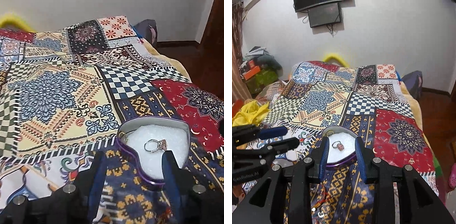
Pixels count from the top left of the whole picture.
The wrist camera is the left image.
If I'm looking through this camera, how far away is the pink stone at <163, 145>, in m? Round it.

0.21

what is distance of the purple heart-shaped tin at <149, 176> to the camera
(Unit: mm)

176

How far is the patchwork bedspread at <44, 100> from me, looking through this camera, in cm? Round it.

29

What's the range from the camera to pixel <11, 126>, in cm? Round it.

26

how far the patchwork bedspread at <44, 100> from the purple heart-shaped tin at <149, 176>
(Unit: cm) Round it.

22

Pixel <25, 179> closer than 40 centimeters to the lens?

yes

